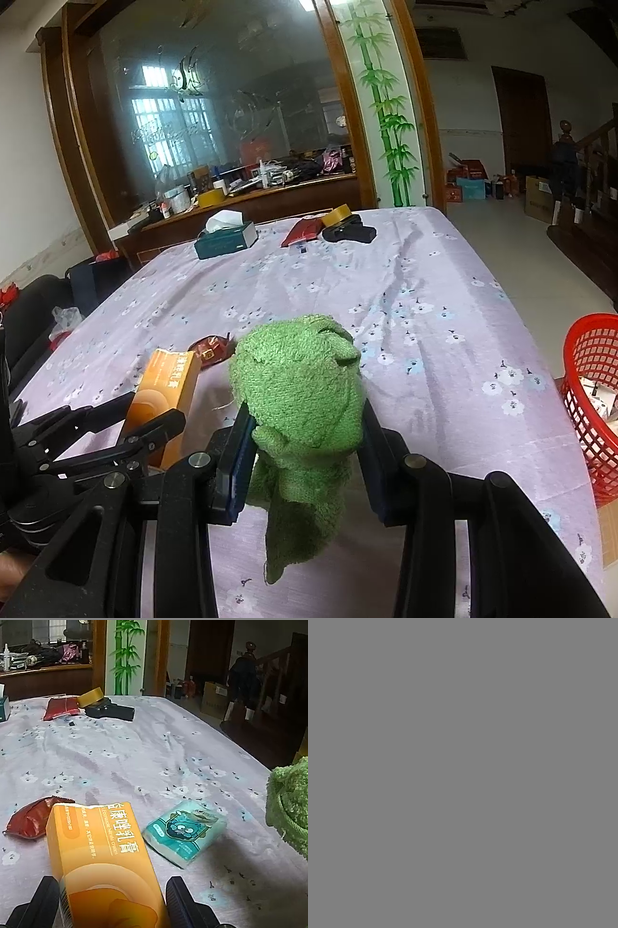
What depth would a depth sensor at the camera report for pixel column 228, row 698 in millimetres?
3162 mm

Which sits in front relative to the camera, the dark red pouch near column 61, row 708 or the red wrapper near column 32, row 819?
The red wrapper

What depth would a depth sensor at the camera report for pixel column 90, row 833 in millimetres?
125 mm

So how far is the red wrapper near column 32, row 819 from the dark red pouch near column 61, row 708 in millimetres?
433 mm

